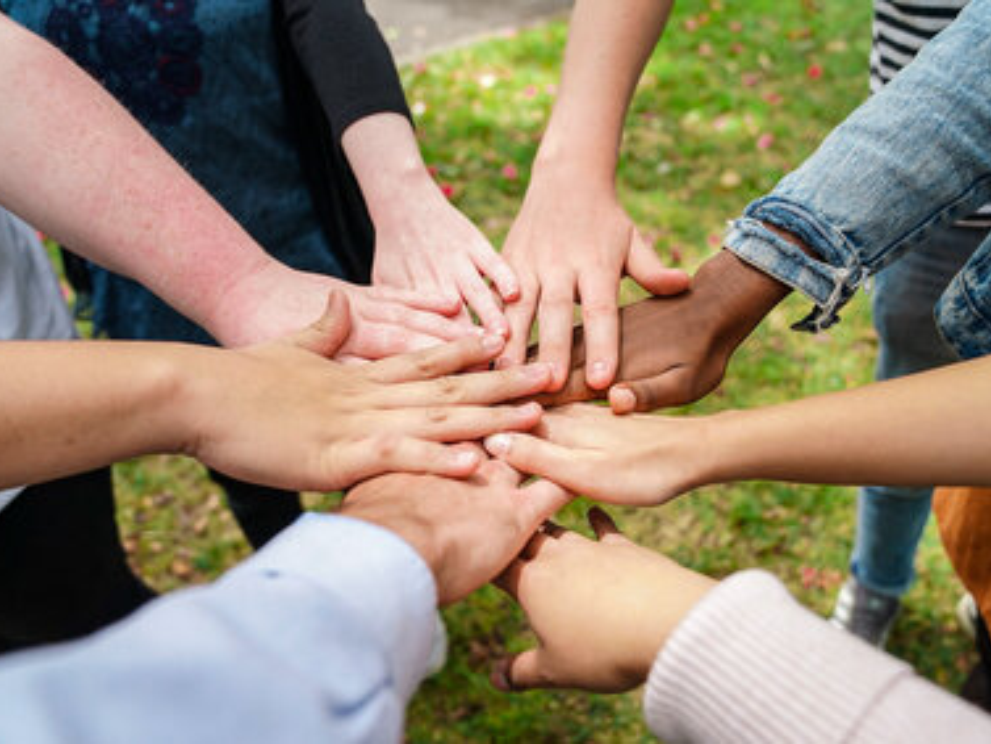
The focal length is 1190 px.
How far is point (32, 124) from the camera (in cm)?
93.3
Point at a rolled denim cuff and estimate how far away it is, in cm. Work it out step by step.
Pixel: (797, 261)
Edge pixels: (745, 211), (850, 298)
Span in pixels = √((850 - 745)² + (298 - 211)²) = 136 px
True span ≈ 11.0 cm
Depth = focal length · true span / span in pixels = 1190 · 11.0 / 136 = 96.2 cm
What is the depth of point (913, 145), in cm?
91.3
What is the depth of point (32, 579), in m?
1.089
